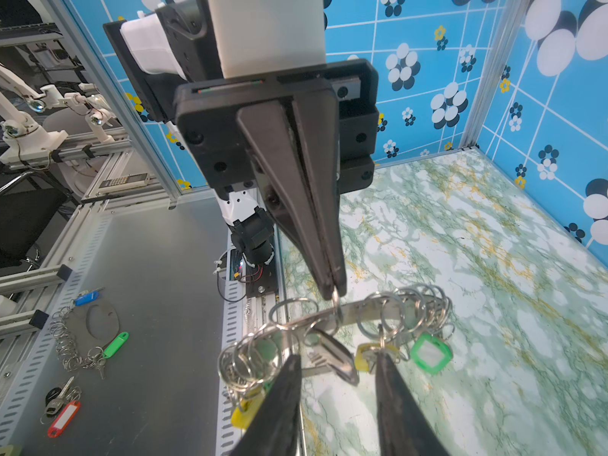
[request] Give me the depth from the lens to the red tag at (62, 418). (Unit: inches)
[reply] About 19.4 inches.
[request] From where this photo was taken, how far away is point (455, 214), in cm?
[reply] Depth: 64.5 centimetres.
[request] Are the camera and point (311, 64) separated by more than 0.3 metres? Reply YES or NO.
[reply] NO
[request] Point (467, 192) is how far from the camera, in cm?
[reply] 69.2 centimetres from the camera.
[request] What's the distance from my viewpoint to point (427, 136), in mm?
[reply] 837 millimetres from the camera.
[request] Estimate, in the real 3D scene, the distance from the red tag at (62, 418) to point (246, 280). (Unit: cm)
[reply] About 34.5 centimetres, straight-line.
